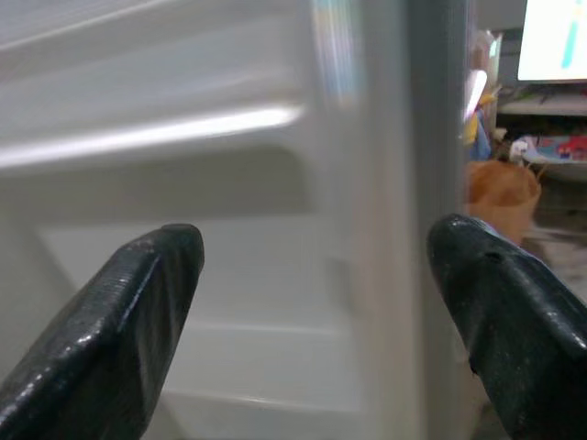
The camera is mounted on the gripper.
Prompt: Depth reading at the point at x=525, y=324?
A: 0.041m
B: 0.064m
Response: B: 0.064m

Prompt: Depth reading at the point at x=84, y=308?
A: 0.061m
B: 0.128m
Response: A: 0.061m

Prompt: Depth reading at the point at x=156, y=239?
A: 0.080m
B: 0.148m
C: 0.023m
D: 0.043m
Response: A: 0.080m

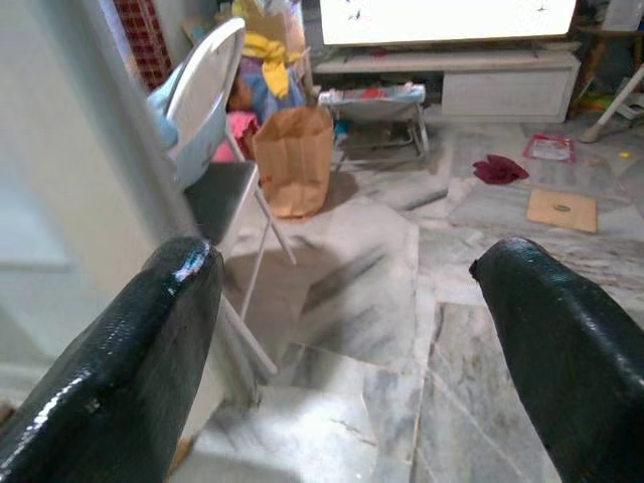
Prompt: Depth reading at the point at x=315, y=432?
A: 0.413m
B: 0.897m
Response: B: 0.897m

Prompt: Depth reading at the point at x=176, y=333?
A: 0.069m
B: 0.119m
C: 0.356m
D: 0.206m
Response: A: 0.069m

Prompt: Depth reading at the point at x=361, y=259?
A: 0.871m
B: 1.331m
Response: B: 1.331m

